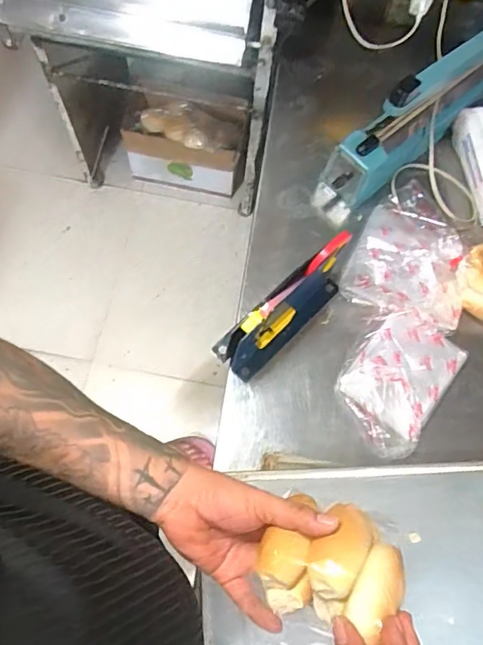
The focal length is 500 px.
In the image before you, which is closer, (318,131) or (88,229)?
(318,131)

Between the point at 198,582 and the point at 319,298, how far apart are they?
417mm

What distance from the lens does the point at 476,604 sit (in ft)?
2.037

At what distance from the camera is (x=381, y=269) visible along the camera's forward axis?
2.426 feet

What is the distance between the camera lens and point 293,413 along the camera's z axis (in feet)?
2.296

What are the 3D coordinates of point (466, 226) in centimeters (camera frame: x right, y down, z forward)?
(35.0, -14.9, 78.9)

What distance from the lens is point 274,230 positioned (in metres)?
0.795

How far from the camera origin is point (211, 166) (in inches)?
56.61

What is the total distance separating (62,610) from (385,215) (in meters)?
0.687

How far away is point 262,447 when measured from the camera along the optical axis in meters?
0.677

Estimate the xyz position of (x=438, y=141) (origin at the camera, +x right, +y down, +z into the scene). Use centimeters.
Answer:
(32.9, -30.2, 84.8)

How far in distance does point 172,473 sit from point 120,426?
0.060m

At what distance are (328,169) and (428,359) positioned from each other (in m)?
0.329

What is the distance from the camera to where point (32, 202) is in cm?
158.0

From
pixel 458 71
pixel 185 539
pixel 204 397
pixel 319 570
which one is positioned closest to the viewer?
pixel 319 570

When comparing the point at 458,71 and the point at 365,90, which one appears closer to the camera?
the point at 458,71

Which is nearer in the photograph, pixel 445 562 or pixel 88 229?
pixel 445 562

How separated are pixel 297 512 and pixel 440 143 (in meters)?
0.714

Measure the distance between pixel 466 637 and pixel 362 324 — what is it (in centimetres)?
41.2

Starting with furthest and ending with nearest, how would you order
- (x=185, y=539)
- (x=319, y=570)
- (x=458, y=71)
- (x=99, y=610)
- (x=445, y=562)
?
(x=458, y=71) > (x=445, y=562) > (x=185, y=539) > (x=319, y=570) > (x=99, y=610)

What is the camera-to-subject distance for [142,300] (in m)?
1.474

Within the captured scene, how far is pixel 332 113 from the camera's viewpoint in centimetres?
85.6

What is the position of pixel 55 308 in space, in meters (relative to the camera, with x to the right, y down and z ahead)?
(-0.557, -0.040, 1.472)
